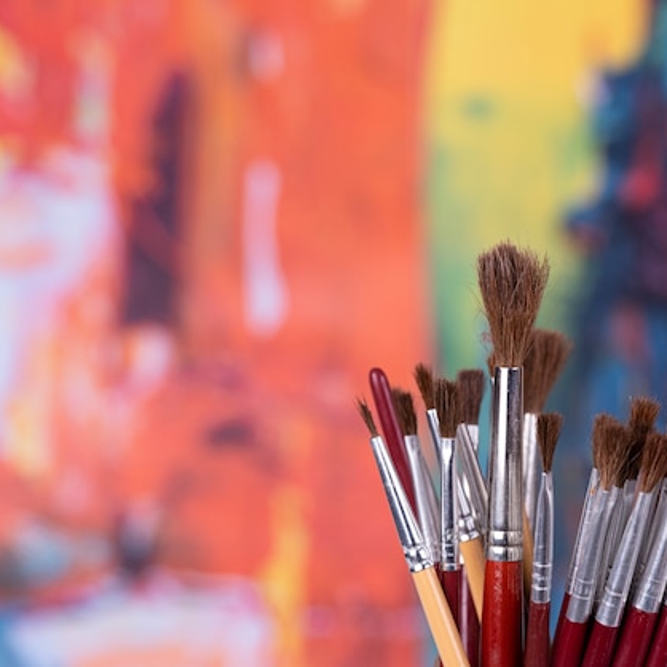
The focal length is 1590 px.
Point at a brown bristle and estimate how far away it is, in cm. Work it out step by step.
Location: (511, 299)
Edges: (509, 366), (513, 244)
Size in pixels = √((513 − 509)² + (366 − 244)²) = 122 px
Actual size ≈ 2.6 cm
Depth = focal length × actual size ÷ size in pixels = 1590 × 2.6 ÷ 122 = 33.9 cm
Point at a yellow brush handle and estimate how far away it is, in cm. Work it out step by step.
Location: (474, 570)
Edges: (471, 540), (479, 621)
Size in pixels = √((479 − 471)² + (621 − 540)²) = 81 px
Actual size ≈ 1.8 cm
Depth = focal length × actual size ÷ size in pixels = 1590 × 1.8 ÷ 81 = 35.3 cm
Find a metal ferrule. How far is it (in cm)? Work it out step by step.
Location: (506, 468)
Edges: (503, 560), (508, 367)
Size in pixels = √((508 − 503)² + (560 − 367)²) = 193 px
Actual size ≈ 4.2 cm
Depth = focal length × actual size ÷ size in pixels = 1590 × 4.2 ÷ 193 = 34.6 cm
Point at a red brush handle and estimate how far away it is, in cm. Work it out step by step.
Location: (391, 431)
Edges: (374, 369), (414, 511)
Size in pixels = √((414 − 374)² + (511 − 369)²) = 148 px
Actual size ≈ 3.4 cm
Depth = focal length × actual size ÷ size in pixels = 1590 × 3.4 ÷ 148 = 36.5 cm
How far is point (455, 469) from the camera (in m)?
0.356
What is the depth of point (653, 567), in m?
0.336
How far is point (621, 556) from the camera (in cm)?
33.5
